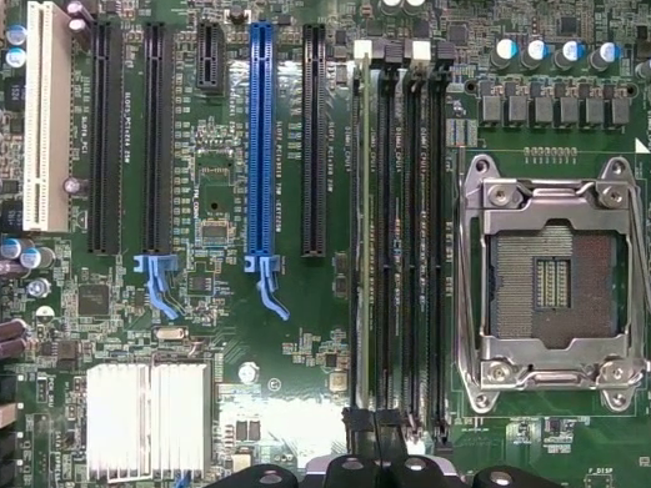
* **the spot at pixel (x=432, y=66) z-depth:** 7.6 in
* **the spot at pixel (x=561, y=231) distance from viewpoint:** 7.7 in
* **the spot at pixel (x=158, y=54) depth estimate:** 7.9 in
